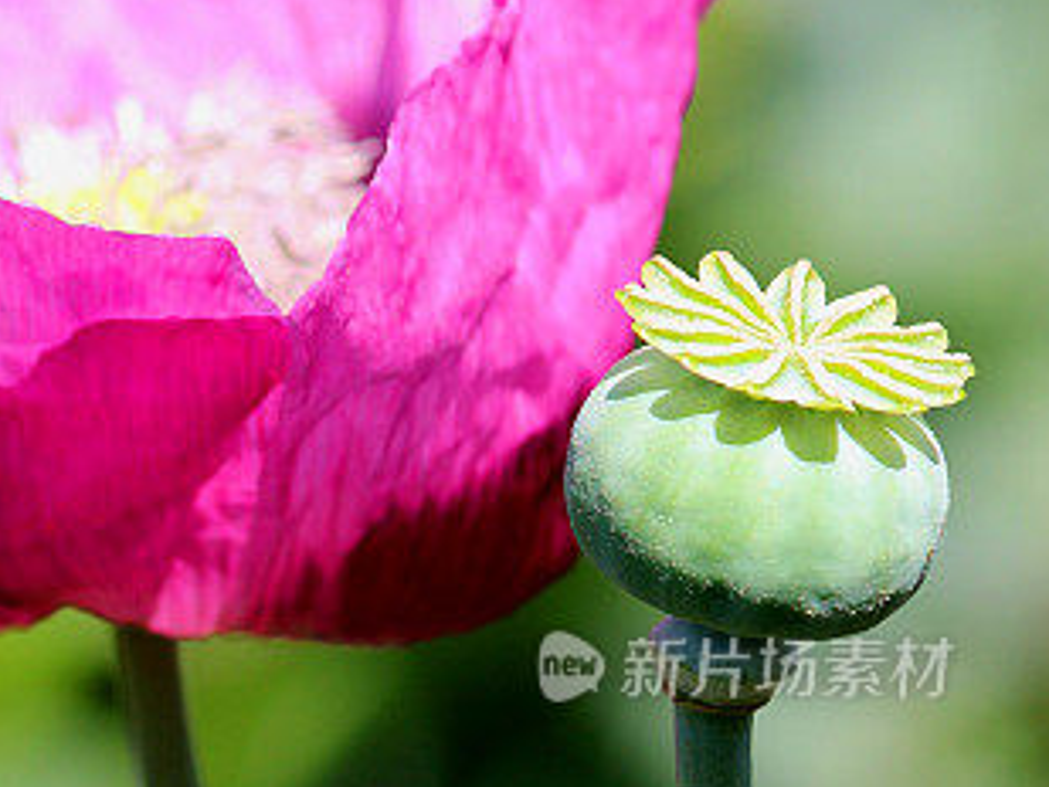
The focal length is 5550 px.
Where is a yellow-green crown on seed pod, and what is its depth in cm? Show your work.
Position in the image: (792, 337)
Endpoints: (622, 293), (965, 381)
Size in the image = √((965 - 622)² + (381 - 293)²) = 354 px
Physical size ≈ 2.4 cm
Depth = focal length × physical size / size in the image = 5550 × 2.4 / 354 = 37.6 cm
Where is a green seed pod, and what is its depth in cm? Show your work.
Position in the image: (765, 452)
Endpoints: (565, 469), (935, 439)
Size in the image = √((935 - 565)² + (469 - 439)²) = 371 px
Physical size ≈ 2.5 cm
Depth = focal length × physical size / size in the image = 5550 × 2.5 / 371 = 37.4 cm
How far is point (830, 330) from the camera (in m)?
0.379
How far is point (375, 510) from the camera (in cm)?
43.4
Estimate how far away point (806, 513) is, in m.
0.372
